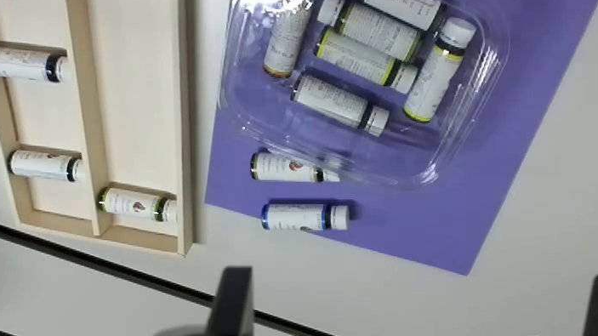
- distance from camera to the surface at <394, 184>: 541mm.
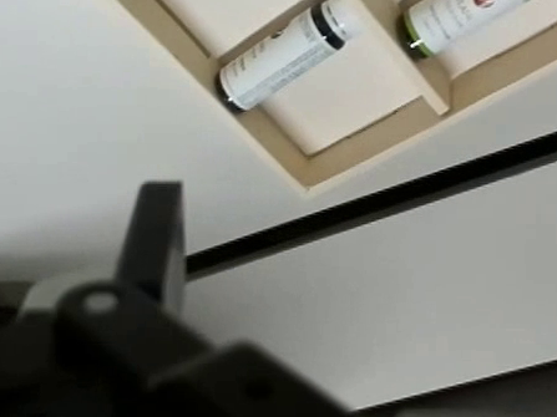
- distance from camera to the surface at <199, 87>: 434mm.
